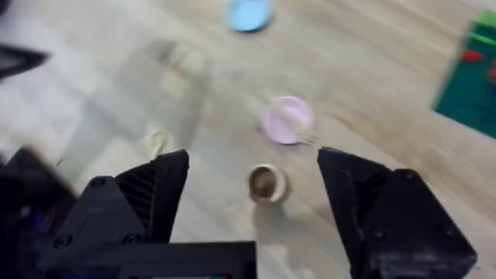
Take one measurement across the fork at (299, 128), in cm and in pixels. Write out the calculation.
Actual span ≈ 7.8 cm
Opposite edges: (281, 106), (311, 143)
Span in pixels = √((311 - 281)² + (143 - 106)²) = 48 px
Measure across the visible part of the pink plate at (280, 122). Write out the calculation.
Actual span ≈ 8.1 cm
Opposite edges: (270, 138), (305, 102)
Span in pixels = √((305 - 270)² + (138 - 102)²) = 50 px
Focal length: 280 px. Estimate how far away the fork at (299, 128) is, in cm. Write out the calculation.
Depth = focal length × actual span / span in pixels = 280 × 7.8 / 48 = 45.5 cm
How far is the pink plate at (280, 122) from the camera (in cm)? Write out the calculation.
Depth = focal length × actual span / span in pixels = 280 × 8.1 / 50 = 45.4 cm
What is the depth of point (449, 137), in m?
0.415
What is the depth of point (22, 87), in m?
0.587
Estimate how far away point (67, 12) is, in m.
0.607
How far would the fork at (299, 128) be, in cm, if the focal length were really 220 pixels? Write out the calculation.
Depth = focal length × actual span / span in pixels = 220 × 7.8 / 48 = 35.8 cm
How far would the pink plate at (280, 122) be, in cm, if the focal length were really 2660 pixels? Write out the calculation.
Depth = focal length × actual span / span in pixels = 2660 × 8.1 / 50 = 430.9 cm
